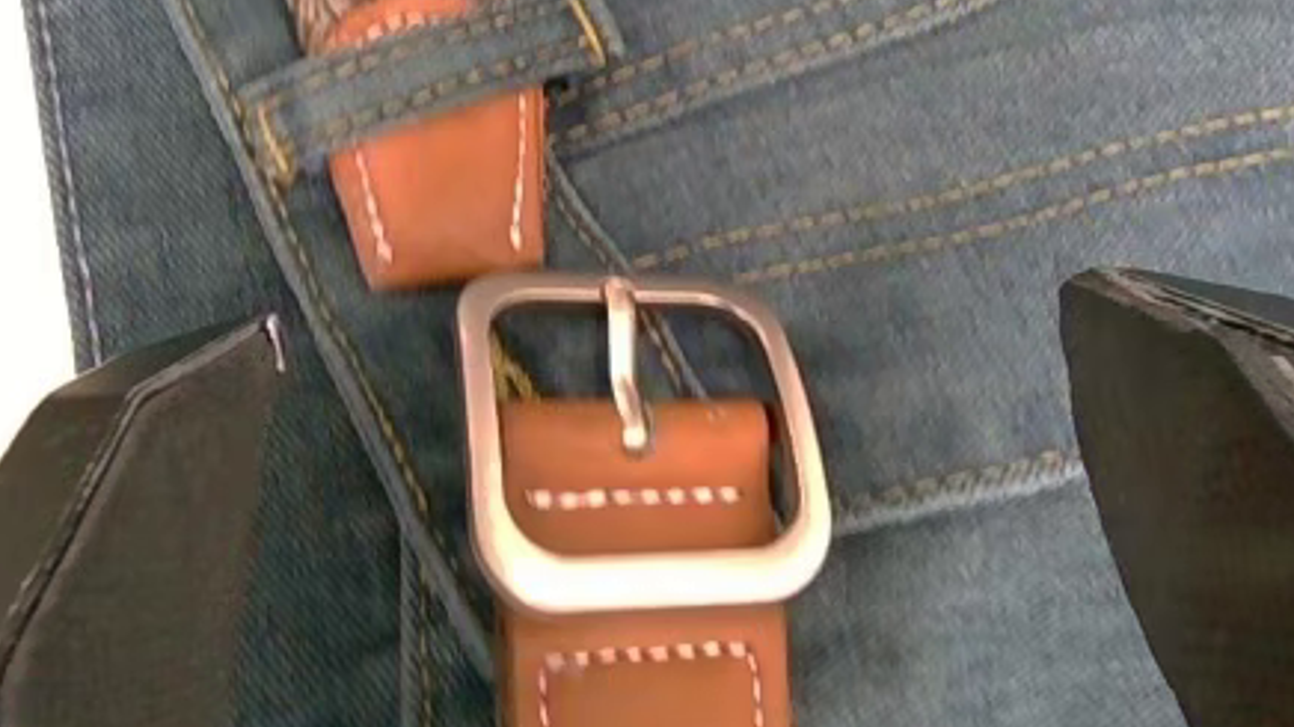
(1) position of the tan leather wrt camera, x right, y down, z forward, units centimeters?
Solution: 0.4, 4.5, 11.5
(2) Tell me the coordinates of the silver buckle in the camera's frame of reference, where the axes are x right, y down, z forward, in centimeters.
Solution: -0.6, 3.1, 11.3
